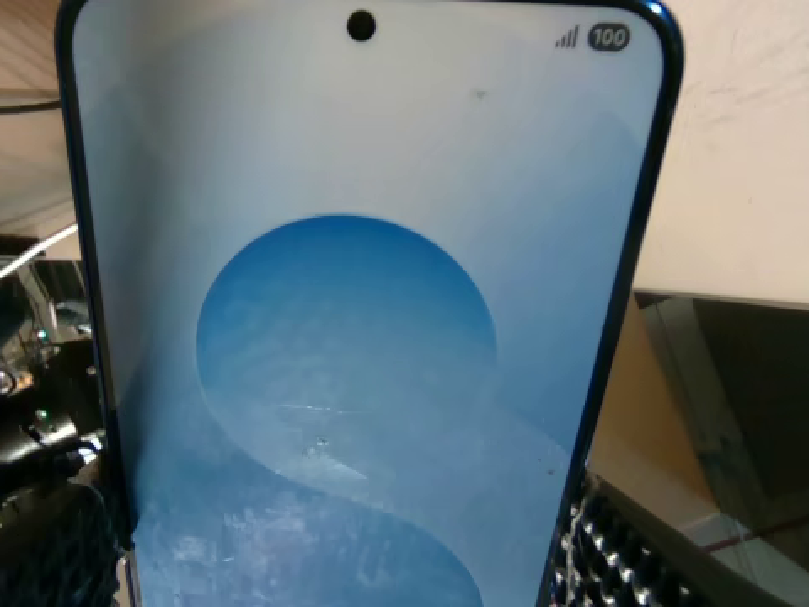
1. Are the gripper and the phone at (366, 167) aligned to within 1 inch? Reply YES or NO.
NO.
